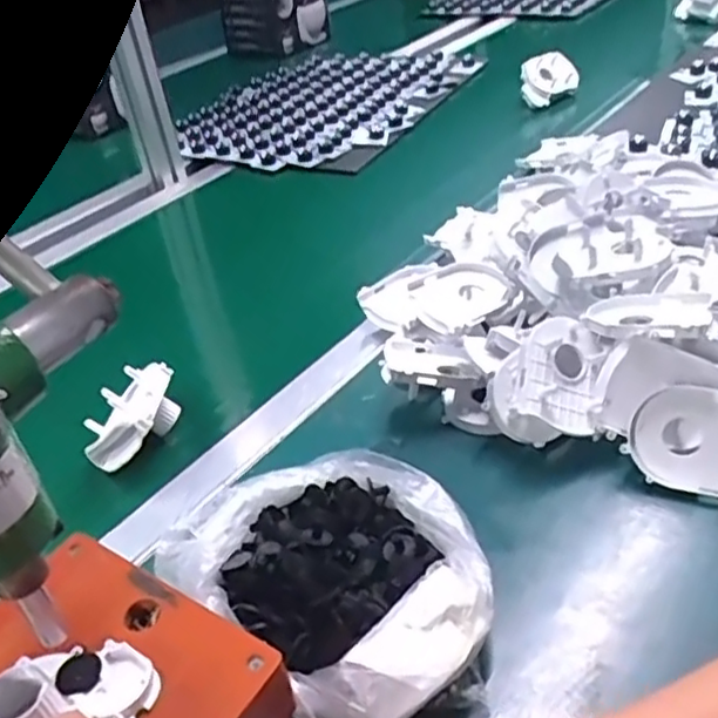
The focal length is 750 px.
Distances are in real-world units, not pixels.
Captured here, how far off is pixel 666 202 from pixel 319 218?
1.483ft

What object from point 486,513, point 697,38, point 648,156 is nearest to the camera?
point 486,513

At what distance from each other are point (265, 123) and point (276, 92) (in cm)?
12.2

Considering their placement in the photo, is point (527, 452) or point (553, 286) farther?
point (553, 286)

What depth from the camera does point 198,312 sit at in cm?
107.2

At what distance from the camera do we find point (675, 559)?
43.1 cm

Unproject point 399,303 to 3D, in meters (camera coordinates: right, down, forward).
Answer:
(0.034, -0.047, 0.627)

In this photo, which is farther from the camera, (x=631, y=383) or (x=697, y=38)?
(x=697, y=38)

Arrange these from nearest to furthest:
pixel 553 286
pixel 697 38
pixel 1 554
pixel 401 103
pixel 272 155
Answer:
pixel 1 554 → pixel 553 286 → pixel 272 155 → pixel 401 103 → pixel 697 38

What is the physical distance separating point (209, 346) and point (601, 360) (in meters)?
0.708

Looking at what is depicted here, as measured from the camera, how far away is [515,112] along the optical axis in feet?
3.447

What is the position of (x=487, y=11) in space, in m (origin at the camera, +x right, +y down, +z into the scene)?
(0.242, -0.654, 1.402)

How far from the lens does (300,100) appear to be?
1108 mm

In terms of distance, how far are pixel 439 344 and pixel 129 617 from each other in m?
0.315

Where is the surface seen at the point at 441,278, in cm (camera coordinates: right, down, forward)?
(7.0, -6.8, 63.1)

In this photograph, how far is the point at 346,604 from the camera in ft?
1.314

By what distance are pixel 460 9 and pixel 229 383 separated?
0.862 m

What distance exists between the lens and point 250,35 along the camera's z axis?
1385 millimetres

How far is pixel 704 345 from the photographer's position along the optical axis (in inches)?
18.84

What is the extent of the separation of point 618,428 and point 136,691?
13.13 inches

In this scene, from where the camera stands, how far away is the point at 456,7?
1.434 m

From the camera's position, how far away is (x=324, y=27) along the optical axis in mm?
1406

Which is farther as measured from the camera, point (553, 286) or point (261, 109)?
point (261, 109)
